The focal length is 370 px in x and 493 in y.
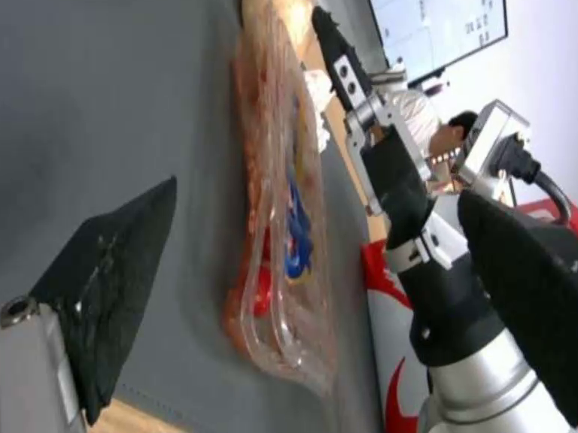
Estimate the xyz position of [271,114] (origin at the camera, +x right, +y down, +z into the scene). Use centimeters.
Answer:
(-1.1, -4.9, 23.4)

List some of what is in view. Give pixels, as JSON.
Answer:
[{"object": "tray", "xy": [281, 228]}]

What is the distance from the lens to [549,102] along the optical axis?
3.145 metres

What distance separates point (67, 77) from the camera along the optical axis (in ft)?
0.473

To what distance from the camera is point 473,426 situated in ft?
0.775

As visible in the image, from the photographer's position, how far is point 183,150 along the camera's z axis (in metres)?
0.205

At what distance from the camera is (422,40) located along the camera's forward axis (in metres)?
3.056

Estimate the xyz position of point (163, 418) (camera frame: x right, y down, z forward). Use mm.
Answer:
(-52, 63, 155)

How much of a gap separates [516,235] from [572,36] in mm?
3582

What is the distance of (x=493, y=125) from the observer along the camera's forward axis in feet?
0.765

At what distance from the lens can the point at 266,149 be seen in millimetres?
226

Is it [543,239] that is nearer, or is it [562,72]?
[543,239]

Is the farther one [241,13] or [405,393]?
[405,393]

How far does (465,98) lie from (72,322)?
361.3 centimetres

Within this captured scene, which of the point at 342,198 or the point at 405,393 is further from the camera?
the point at 342,198

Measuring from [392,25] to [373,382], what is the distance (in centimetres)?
290.1

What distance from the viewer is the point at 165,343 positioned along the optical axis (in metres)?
0.164

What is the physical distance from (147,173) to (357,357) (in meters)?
0.318
